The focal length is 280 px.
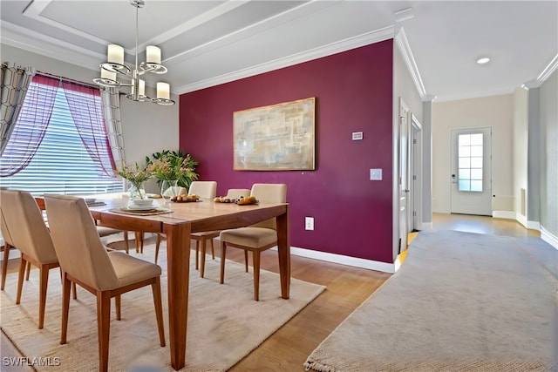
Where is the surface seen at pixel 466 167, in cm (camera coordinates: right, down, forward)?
(455, -44, 689)

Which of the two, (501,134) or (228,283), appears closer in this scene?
(228,283)

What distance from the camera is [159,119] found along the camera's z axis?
477cm

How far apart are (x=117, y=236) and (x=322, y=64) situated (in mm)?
3776

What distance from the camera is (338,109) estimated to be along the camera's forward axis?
11.0 ft

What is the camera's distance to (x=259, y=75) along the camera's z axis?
158 inches

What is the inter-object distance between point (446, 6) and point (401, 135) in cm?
131

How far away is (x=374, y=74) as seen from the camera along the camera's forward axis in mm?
3080

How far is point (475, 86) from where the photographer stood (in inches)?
208

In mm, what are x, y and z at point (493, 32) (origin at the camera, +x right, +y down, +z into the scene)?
(2346, -1682, 3117)

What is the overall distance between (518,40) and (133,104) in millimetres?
5139

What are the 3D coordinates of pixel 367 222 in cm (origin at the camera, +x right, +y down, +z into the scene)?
(98, 41, 316)

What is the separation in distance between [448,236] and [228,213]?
165 inches

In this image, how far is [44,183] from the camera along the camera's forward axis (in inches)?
137

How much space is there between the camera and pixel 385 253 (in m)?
3.04

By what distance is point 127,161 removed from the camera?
4.23 m

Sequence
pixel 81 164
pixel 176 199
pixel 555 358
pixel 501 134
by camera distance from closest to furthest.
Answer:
pixel 555 358 → pixel 176 199 → pixel 81 164 → pixel 501 134

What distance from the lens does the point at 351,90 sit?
3.24 m

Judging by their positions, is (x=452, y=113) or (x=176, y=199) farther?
(x=452, y=113)

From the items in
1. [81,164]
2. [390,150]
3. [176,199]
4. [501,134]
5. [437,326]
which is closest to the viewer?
[437,326]

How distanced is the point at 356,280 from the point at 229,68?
325 cm

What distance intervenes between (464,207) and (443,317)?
602cm

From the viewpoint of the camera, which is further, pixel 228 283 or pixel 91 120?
pixel 91 120
